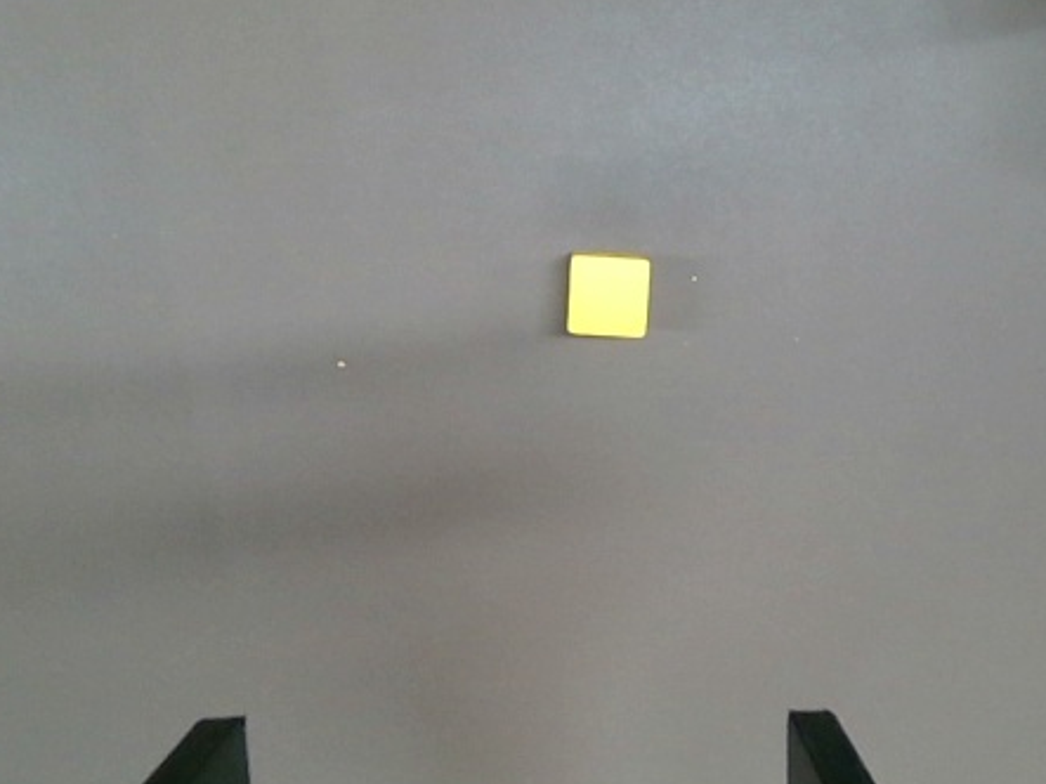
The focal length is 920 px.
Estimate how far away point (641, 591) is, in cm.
66.5
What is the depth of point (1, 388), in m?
0.634
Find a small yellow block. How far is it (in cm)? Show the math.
Location: (608, 282)
Edge pixels: (607, 336), (611, 256)
Span in pixels = √((611 - 607)² + (336 - 256)²) = 80 px
Real span ≈ 5.0 cm
Distance = focal length · real span / span in pixels = 920 · 5.0 / 80 = 57.5 cm
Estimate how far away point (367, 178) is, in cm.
60.2
